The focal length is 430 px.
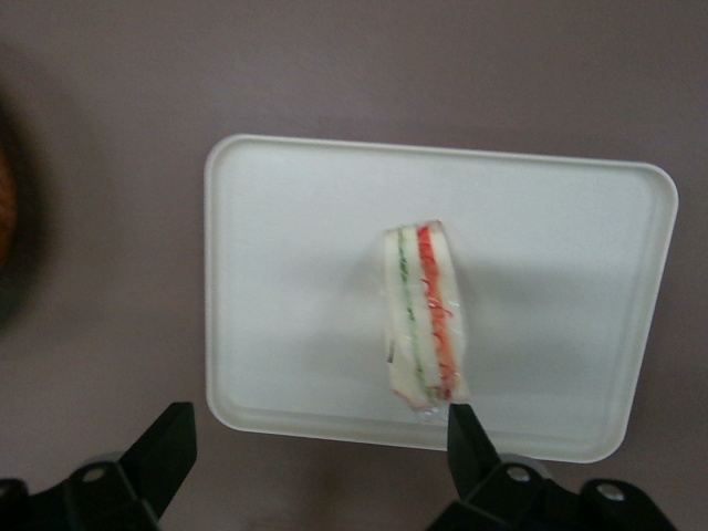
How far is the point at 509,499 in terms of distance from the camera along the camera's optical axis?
0.310 feet

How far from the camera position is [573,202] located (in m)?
0.349

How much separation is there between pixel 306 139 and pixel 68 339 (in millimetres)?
295

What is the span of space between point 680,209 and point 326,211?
288mm

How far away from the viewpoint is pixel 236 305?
386mm

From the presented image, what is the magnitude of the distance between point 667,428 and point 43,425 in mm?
596

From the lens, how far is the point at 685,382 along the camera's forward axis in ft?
1.232

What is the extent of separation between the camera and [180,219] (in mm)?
374

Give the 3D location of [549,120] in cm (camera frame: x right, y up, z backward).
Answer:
(15.2, 12.0, -33.7)

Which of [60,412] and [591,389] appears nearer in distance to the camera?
[591,389]

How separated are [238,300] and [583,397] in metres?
0.322

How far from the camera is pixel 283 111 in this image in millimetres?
350

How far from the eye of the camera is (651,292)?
0.360 meters

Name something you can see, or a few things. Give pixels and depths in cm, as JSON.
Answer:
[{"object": "pale tray", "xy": [288, 310], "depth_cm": 38.4}, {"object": "sandwich", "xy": [426, 321], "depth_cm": 31.2}]

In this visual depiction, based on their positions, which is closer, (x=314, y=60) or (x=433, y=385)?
(x=433, y=385)

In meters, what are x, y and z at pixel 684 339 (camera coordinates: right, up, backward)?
(0.282, -0.058, -0.368)

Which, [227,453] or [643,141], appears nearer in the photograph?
[643,141]

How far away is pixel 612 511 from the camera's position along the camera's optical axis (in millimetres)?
89
